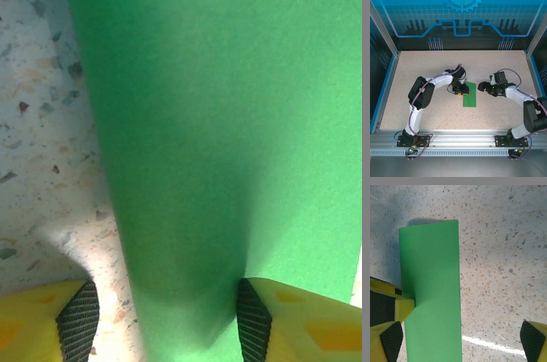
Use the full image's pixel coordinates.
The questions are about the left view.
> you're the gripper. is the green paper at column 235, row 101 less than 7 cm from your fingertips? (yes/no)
yes
